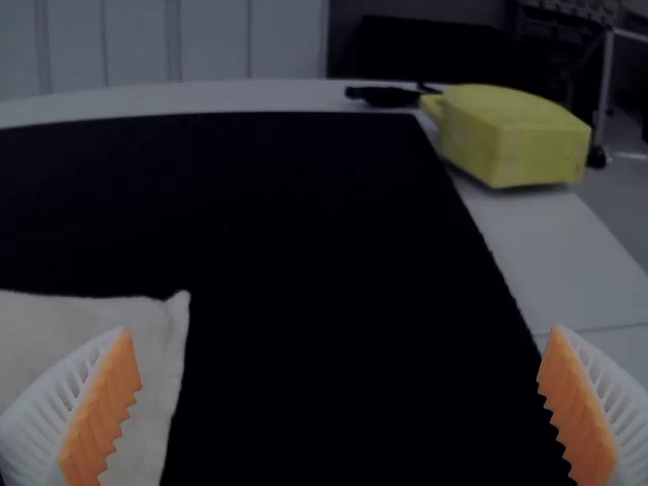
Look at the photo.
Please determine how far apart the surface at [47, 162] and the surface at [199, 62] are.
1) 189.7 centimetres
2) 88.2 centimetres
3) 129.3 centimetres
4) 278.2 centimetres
4) 278.2 centimetres
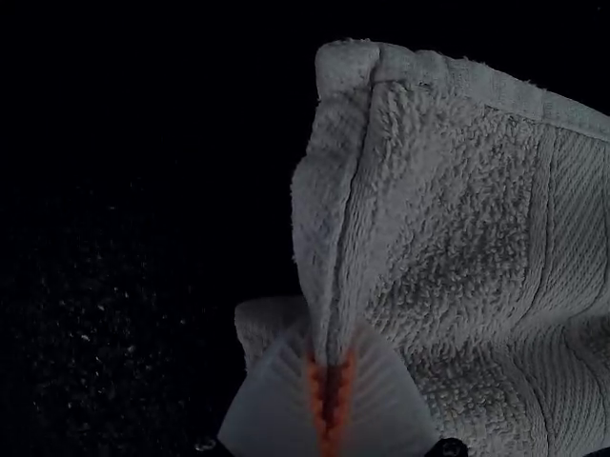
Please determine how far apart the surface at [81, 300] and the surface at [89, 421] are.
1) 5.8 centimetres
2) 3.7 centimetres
2) 3.7 centimetres
